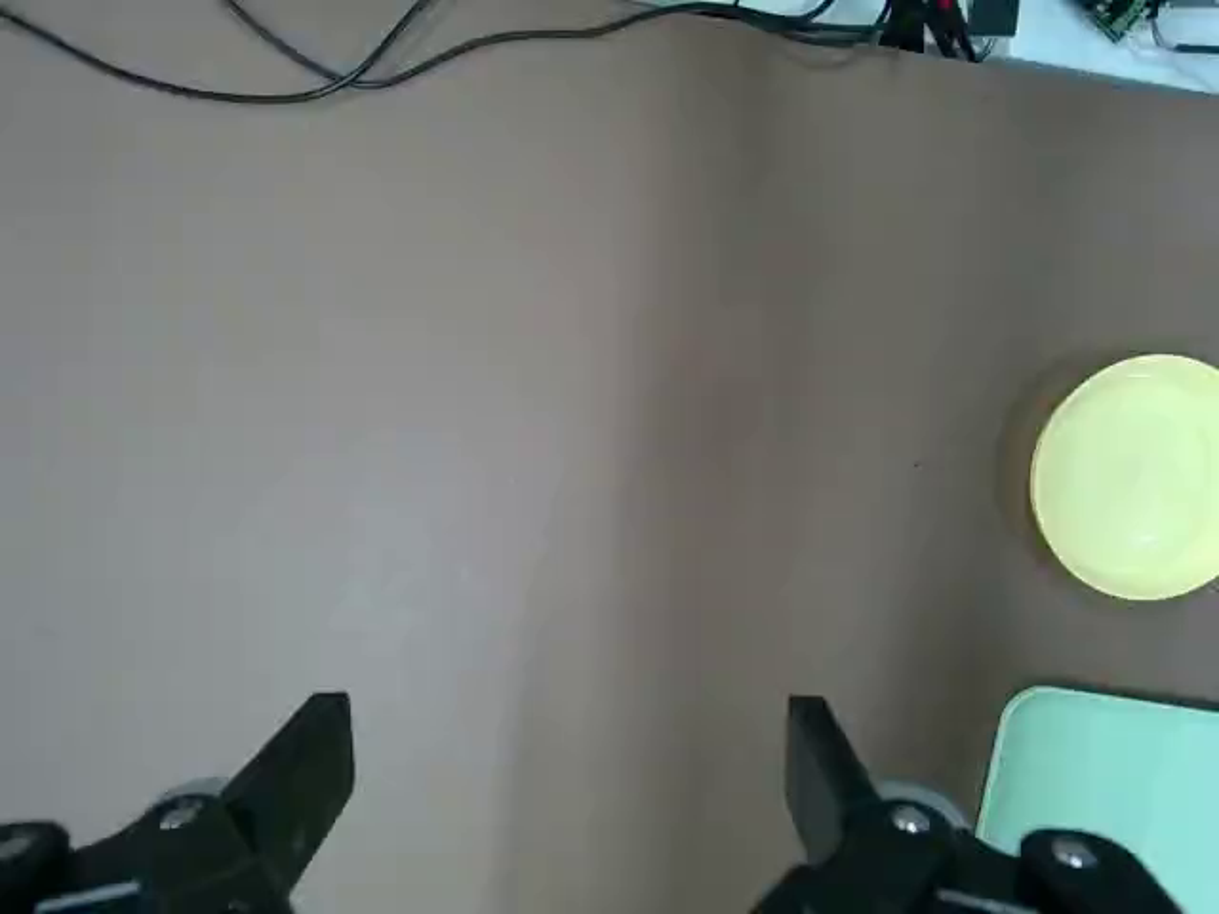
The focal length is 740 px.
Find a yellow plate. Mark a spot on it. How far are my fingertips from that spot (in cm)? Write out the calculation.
Where the fingertips would meet: at (573, 707), depth ≈ 15.6 cm
Yellow plate: at (1124, 486), depth ≈ 56.4 cm
Ahead = object depth − fingertip depth = 56.4 − 15.6 = 40.8 cm
Right of the fingertips ≈ 40.3 cm
Down from the fingertips ≈ -3.6 cm
Total distance = √(ahead² + right² + down²) = √(40.8² + 40.3² + (-3.6)²) = 57.5 cm
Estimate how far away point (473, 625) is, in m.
0.553
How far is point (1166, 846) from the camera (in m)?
0.593
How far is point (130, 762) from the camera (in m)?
0.548
